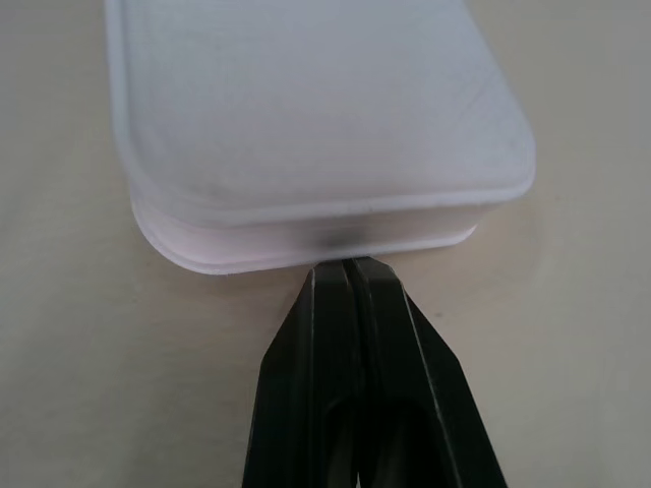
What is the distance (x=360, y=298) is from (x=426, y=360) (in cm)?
1.5

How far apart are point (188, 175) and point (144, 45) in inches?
1.38

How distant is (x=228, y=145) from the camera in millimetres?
78

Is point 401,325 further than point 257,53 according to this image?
No

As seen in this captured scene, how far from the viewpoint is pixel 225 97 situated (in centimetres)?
8.4

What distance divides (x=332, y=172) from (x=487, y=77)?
0.193 feet

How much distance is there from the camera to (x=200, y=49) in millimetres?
88

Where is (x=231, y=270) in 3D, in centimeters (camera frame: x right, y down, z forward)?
(-2.1, 0.6, 9.4)

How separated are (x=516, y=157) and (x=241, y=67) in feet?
0.227

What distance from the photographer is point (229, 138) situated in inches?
3.12

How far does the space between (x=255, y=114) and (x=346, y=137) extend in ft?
0.065

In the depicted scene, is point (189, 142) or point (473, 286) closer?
point (189, 142)

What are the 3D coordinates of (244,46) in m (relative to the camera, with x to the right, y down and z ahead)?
(-0.017, -0.045, 0.091)

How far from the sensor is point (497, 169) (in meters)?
0.094

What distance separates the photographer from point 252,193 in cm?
7.5

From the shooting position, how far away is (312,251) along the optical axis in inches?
3.53

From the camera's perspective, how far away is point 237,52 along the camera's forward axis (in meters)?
0.090

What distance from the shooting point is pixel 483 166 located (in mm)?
93

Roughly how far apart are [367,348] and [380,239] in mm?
36

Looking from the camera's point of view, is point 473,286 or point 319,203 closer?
point 319,203

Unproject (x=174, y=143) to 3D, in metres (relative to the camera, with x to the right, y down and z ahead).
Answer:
(-0.028, -0.019, 0.075)
